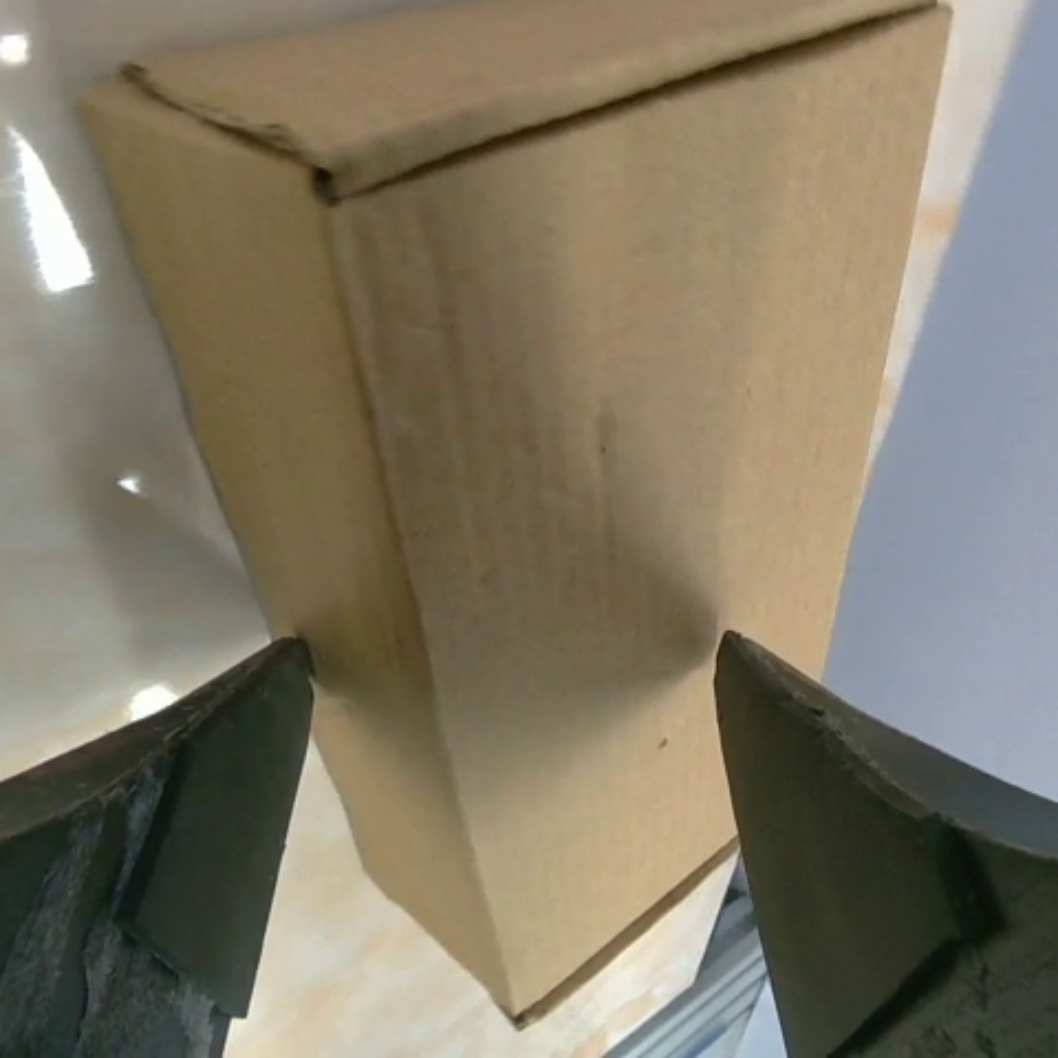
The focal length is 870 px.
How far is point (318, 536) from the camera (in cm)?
11.3
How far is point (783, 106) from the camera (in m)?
0.104
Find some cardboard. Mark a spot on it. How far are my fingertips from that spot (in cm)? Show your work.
Where the fingertips would meet: pixel (513, 653), depth ≈ 14.9 cm
Cardboard: pixel (523, 285), depth ≈ 8.9 cm
Forward = object depth - fingertip depth = 8.9 - 14.9 = -6.0 cm
Right of the fingertips ≈ 0.2 cm
Down from the fingertips ≈ -4.6 cm
Straight-line distance = √(forward² + right² + down²) = √((-6.0)² + 0.2² + (-4.6)²) = 7.6 cm
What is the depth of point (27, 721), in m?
0.136
